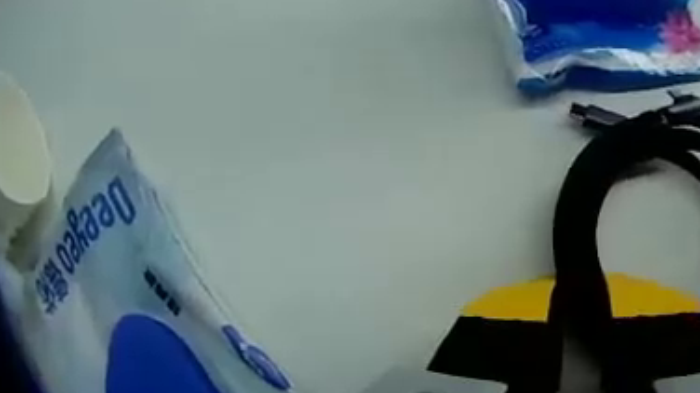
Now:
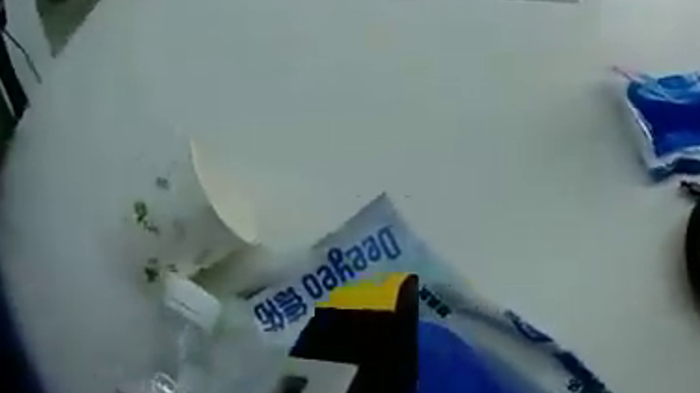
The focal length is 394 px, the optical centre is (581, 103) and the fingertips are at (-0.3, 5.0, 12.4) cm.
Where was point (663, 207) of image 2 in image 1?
[540, 141]
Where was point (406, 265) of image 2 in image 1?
[137, 234]
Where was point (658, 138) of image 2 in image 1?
[535, 31]
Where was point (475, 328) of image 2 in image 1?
[204, 336]
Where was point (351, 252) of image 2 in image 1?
[83, 215]
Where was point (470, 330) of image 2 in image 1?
[199, 337]
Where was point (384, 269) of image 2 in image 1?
[115, 237]
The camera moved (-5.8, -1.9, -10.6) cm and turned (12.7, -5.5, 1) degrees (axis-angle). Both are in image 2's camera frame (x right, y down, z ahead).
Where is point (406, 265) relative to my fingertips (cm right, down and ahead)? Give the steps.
Match in image 1: (137, 234)
Lens distortion: too large to triangulate
Depth ≈ 17.0 cm
Right of the camera ≈ -8.7 cm
Down from the camera ≈ 8.0 cm
Offset = (right, down, depth) - fingertips = (-8.7, 8.0, 17.0) - (-0.3, 5.0, 12.4) = (-8.4, 3.0, 4.6) cm
Is that point where the fingertips would close? no
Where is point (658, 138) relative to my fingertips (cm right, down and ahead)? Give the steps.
Match in image 1: (535, 31)
Lens distortion: small
Corrected for the turn = (535, 31) rotated by (-12.7, 5.5, -1) degrees = (573, 120)
Disparity in x = 573 - 658 = -85 px
Pixels from centre = 573 - 581 = -8 px
Depth = (focal length × move right - pixels from centre × move ahead) / disparity = (394 × (-5.8) - (-8) × (-10.6)) / (-85) = (-2285.2 - 84.8) / (-85) = -2370 / (-85) = 27.9 cm
Right of the camera = (x - centre x) × depth / focal length = (658 - 581) × 27.9 / 394 = 5.5 cm
Down from the camera = (y - centre y) × depth / focal length = (138 - 103) × 27.9 / 394 = 2.5 cm
Offset = (right, down, depth) - fingertips = (5.5, 2.5, 27.9) - (-0.3, 5.0, 12.4) = (5.8, -2.5, 15.5) cm
Is that point where the fingertips would close? no
